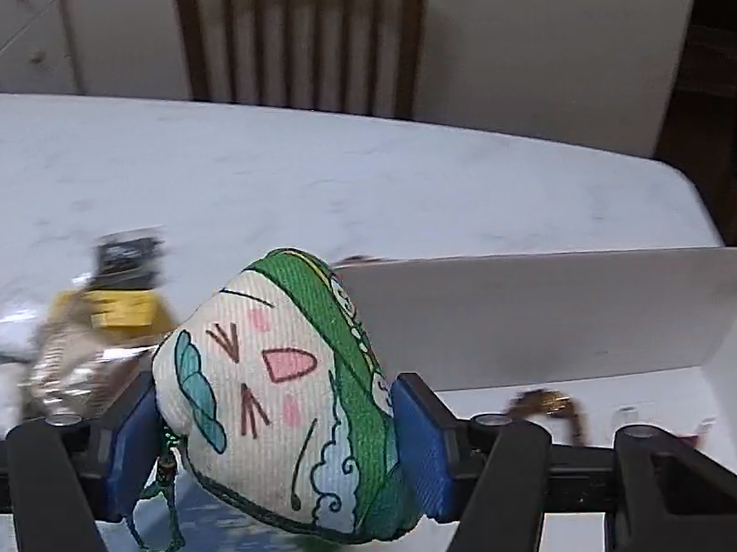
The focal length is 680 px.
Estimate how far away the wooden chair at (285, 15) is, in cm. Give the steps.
Real span ≈ 43.7 cm
Opposite edges: (173, 5), (423, 28)
Span in the image = √((423 - 173)² + (28 - 5)²) = 251 px
Distance from the camera = focal length · real span / span in the image = 680 · 43.7 / 251 = 118.4 cm
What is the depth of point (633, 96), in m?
1.259
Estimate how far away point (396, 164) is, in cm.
59.5
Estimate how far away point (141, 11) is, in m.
1.328
